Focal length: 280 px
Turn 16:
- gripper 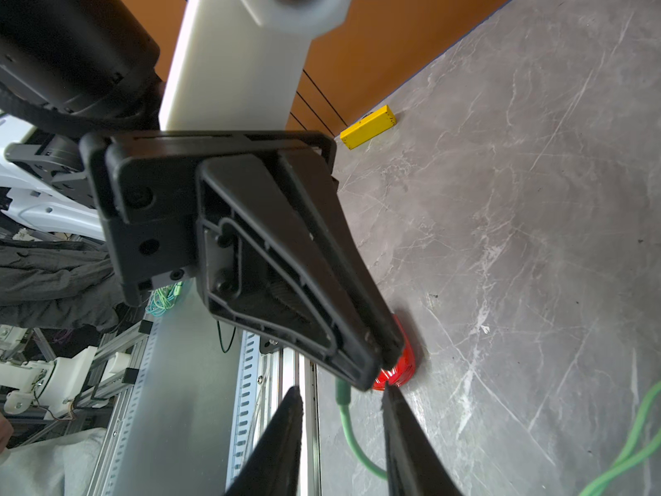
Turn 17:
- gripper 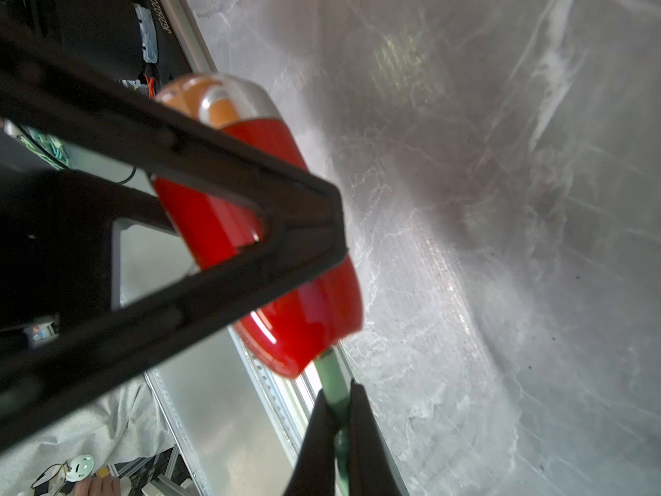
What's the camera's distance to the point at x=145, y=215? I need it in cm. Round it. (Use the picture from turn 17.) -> 10 cm
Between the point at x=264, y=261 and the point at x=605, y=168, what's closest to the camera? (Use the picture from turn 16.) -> the point at x=264, y=261
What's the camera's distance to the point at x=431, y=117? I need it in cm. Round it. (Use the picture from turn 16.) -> 39 cm
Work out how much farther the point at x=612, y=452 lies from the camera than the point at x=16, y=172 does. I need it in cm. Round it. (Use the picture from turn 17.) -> 3 cm
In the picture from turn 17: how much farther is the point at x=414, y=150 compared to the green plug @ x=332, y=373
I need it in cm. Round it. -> 5 cm
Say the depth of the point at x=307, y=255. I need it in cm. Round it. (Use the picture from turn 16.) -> 8 cm
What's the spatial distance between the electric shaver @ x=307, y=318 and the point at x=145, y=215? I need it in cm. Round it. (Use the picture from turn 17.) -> 7 cm
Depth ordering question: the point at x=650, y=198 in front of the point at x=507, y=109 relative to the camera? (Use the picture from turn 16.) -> yep
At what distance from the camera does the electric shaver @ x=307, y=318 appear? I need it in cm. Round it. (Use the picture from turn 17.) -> 7 cm
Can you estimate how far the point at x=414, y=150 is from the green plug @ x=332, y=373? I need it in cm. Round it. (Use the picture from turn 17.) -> 10 cm
